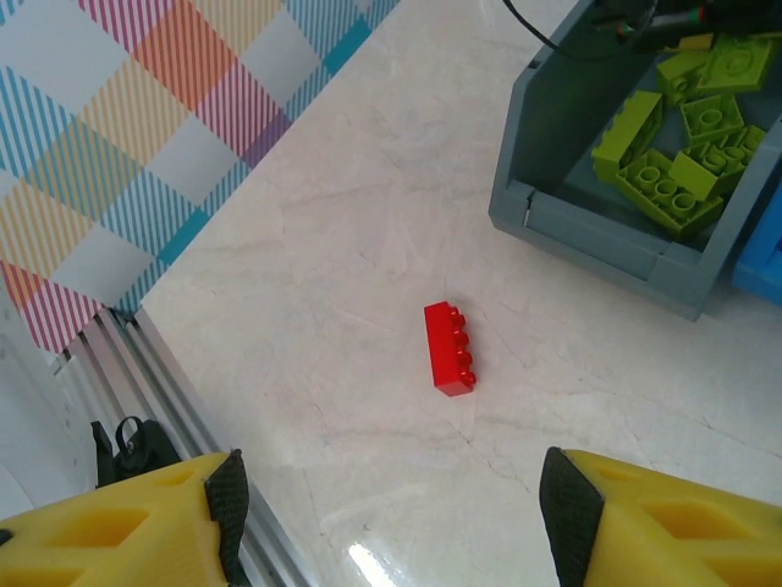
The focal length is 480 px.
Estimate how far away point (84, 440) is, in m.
0.318
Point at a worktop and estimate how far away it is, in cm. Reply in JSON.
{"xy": [307, 220], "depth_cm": 51.4}
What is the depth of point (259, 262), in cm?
52.0
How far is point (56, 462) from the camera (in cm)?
27.2
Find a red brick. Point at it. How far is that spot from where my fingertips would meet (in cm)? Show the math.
Where the fingertips would meet: at (393, 476), depth: about 9.3 cm
Red brick: at (449, 349), depth: about 34.6 cm
Ahead = object depth - fingertip depth = 34.6 - 9.3 = 25.3 cm
Right of the fingertips: about 4.4 cm
Down from the fingertips: about 0.4 cm
Straight-line distance = sqrt(ahead^2 + right^2 + down^2) = sqrt(25.3^2 + 4.4^2 + 0.4^2) = 25.7 cm
